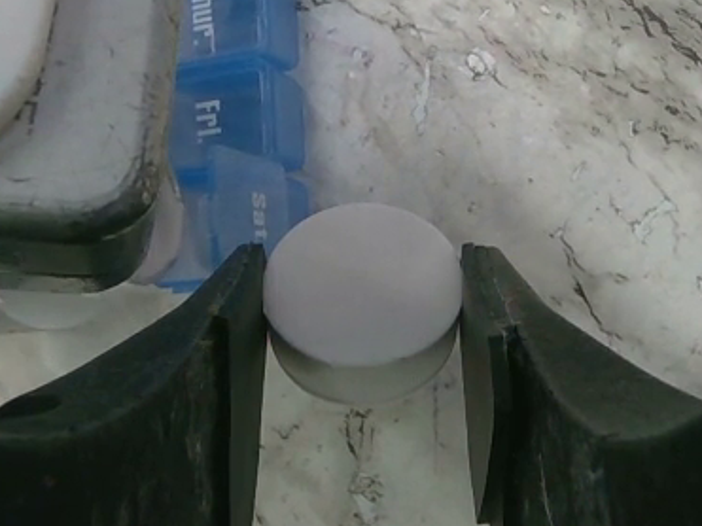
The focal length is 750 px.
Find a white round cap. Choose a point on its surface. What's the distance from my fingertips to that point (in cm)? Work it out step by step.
Where the fingertips would meet: pixel (368, 259), depth ≈ 14.9 cm
White round cap: pixel (364, 282), depth ≈ 13.7 cm
Forward = object depth - fingertip depth = 13.7 - 14.9 = -1.2 cm
Right of the fingertips ≈ 0.0 cm
Down from the fingertips ≈ 0.3 cm
Straight-line distance = sqrt(forward^2 + right^2 + down^2) = sqrt((-1.2)^2 + 0.0^2 + 0.3^2) = 1.2 cm
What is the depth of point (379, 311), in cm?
13.3
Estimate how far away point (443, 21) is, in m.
0.20
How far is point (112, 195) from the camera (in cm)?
6.2
